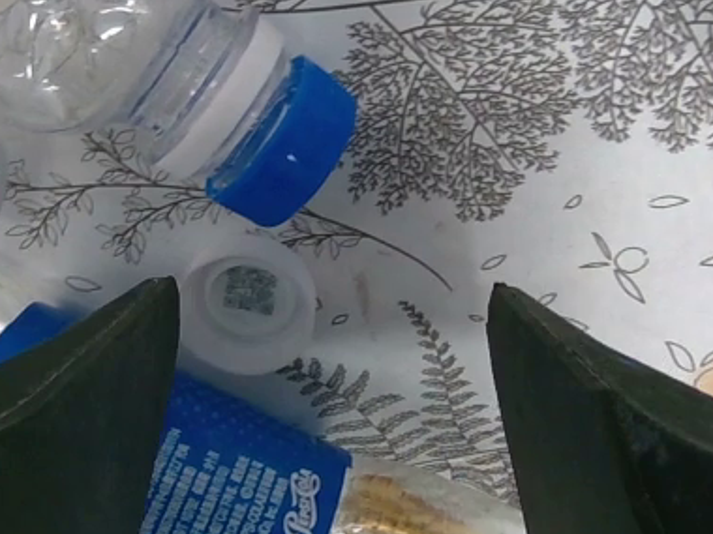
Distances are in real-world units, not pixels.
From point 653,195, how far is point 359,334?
71 mm

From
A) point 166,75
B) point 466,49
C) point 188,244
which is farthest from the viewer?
point 188,244

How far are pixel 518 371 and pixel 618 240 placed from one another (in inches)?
1.83

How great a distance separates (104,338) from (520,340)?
6.8cm

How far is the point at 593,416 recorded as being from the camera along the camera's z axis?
0.304 feet

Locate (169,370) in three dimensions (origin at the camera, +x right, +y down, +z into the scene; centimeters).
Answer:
(-3.7, 2.1, 14.9)

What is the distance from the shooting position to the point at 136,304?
0.128 meters

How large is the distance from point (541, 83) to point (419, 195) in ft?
0.110

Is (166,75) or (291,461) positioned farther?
(291,461)

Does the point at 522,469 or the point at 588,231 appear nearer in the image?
the point at 522,469

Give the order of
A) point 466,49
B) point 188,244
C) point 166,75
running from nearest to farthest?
point 166,75, point 466,49, point 188,244

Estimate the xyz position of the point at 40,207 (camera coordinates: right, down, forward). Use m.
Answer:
(-0.070, -0.013, 0.161)

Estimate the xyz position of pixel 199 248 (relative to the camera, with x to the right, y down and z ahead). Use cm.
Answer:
(-3.5, -0.4, 16.4)

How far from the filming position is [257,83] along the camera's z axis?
11.4cm

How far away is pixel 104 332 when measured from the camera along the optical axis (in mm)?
113

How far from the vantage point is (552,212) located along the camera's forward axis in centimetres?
15.6

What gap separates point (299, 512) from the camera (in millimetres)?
150

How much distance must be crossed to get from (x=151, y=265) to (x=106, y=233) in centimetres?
1.2

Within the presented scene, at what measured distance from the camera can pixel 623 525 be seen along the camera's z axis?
84 mm

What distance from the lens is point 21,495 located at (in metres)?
0.081

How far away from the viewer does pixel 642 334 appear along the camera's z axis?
170mm

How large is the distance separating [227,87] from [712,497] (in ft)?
0.275

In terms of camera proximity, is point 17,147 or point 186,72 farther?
point 17,147
